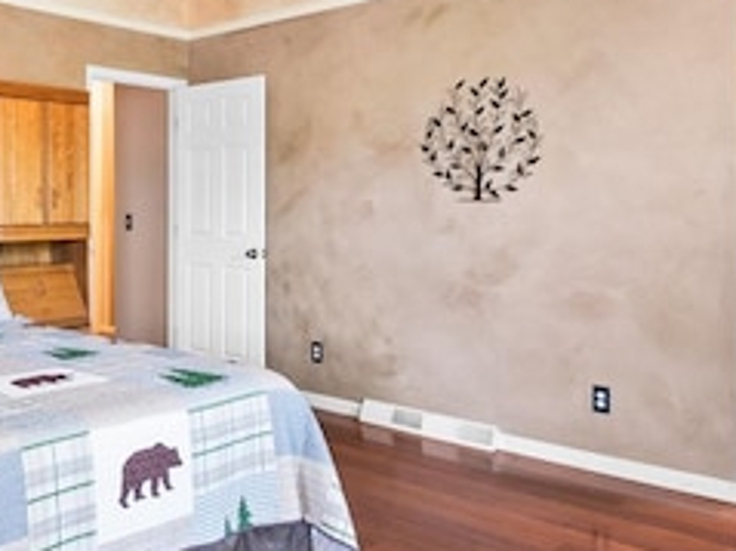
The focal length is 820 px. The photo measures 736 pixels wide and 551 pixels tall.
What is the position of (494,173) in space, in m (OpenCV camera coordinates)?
(0.57, -0.52, 4.32)

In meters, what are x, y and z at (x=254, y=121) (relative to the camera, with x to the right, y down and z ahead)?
(-0.74, -0.97, 5.08)

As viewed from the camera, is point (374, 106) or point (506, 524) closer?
point (506, 524)

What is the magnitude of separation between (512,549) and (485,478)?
76 centimetres

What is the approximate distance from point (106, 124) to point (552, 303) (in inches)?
158

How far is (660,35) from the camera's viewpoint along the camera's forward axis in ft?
12.8

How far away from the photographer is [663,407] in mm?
4015

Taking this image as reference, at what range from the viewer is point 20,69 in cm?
428

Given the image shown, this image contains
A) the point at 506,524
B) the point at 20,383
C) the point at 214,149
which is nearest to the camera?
the point at 20,383

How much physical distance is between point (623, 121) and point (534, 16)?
657 mm

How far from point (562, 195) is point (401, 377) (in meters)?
1.28

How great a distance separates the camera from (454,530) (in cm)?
333

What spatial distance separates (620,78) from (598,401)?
1.47 metres

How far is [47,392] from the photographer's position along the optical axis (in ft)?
7.38

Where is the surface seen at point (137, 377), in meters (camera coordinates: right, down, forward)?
(-0.73, 0.32, 2.48)

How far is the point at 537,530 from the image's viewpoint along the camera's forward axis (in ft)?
11.2

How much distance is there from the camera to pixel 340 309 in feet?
16.0

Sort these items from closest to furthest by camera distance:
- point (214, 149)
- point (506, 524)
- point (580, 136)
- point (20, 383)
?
point (20, 383) < point (506, 524) < point (580, 136) < point (214, 149)

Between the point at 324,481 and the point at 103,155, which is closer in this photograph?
the point at 324,481

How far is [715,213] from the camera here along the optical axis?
3851 mm

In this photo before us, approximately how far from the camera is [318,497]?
264 cm

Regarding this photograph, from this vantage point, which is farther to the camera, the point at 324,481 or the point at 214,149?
the point at 214,149

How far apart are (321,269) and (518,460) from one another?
1.48 metres
